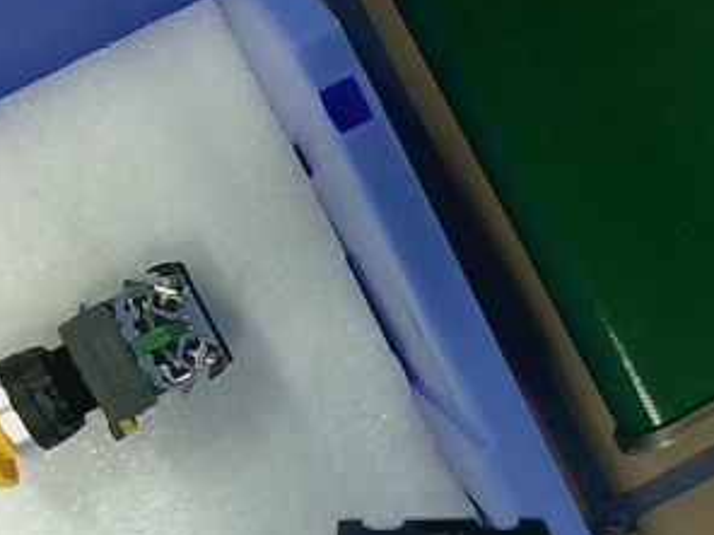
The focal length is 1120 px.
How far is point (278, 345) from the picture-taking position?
344 mm

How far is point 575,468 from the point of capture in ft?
1.263

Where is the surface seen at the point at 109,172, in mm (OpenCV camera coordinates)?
(-75, -28, 341)

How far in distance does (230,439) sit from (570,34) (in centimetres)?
15.5

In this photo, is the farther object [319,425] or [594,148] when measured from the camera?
[319,425]

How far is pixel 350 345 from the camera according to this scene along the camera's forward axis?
1.136 ft

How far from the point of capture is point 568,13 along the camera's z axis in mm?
311

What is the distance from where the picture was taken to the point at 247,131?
34.3 cm

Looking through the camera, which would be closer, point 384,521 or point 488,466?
point 488,466

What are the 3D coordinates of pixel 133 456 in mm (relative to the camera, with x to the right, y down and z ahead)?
(-69, 58, 341)

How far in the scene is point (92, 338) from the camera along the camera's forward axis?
1.020ft

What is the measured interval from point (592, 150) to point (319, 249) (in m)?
0.088

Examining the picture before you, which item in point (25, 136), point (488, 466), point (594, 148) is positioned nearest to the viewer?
point (488, 466)

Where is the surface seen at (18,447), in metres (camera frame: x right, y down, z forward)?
(-0.095, 0.050, 0.310)

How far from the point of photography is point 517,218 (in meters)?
0.317

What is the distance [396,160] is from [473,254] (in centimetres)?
14.2

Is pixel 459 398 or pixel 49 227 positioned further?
pixel 49 227

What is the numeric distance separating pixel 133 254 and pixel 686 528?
213 mm

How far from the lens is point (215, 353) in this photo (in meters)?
0.318

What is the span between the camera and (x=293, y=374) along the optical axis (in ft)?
1.131

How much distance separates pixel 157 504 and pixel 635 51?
19.3cm

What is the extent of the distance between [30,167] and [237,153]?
62 millimetres

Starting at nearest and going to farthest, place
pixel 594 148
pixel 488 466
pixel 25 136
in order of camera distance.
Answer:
pixel 488 466, pixel 594 148, pixel 25 136
